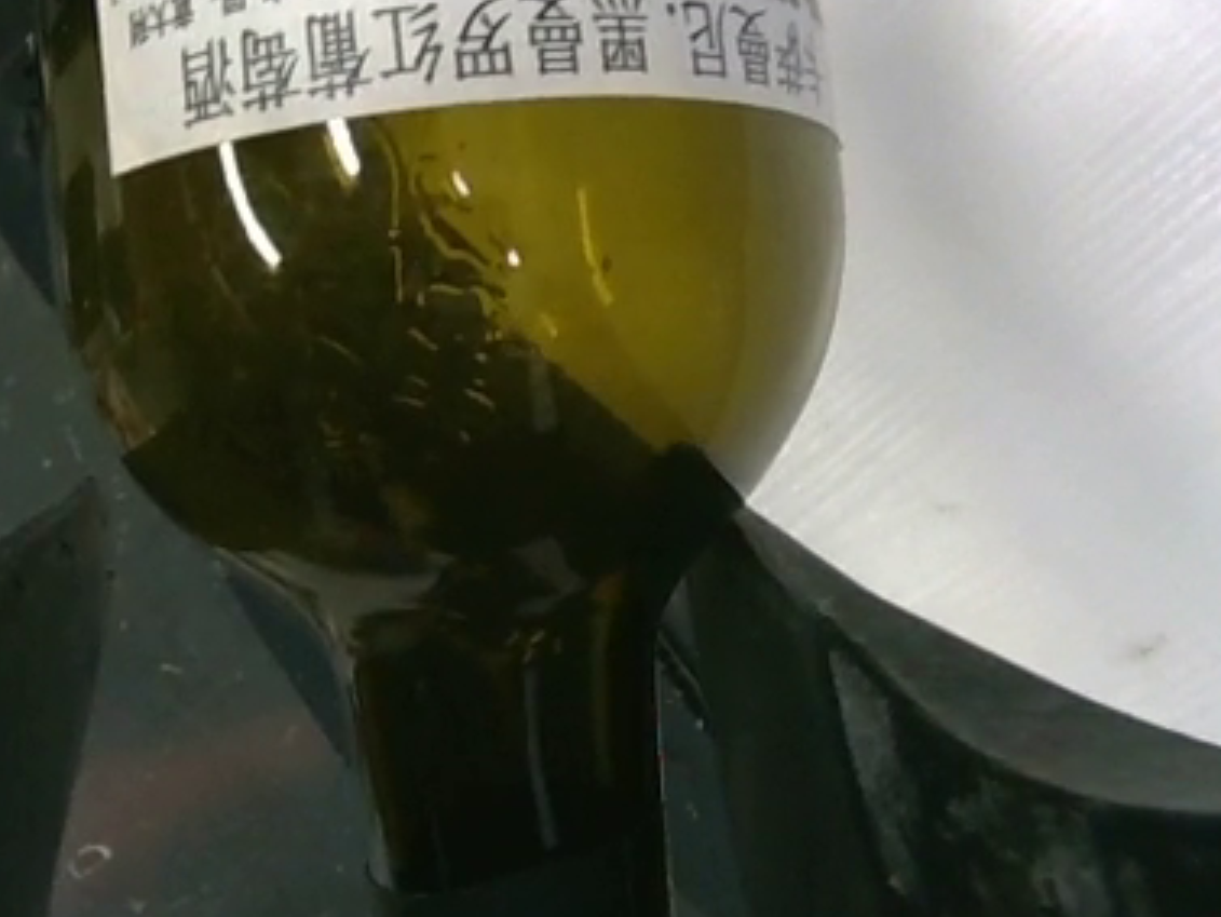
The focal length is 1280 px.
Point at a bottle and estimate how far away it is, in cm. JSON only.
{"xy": [435, 89], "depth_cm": 10.0}
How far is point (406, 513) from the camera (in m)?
0.103
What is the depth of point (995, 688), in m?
0.088
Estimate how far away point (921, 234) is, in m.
0.367
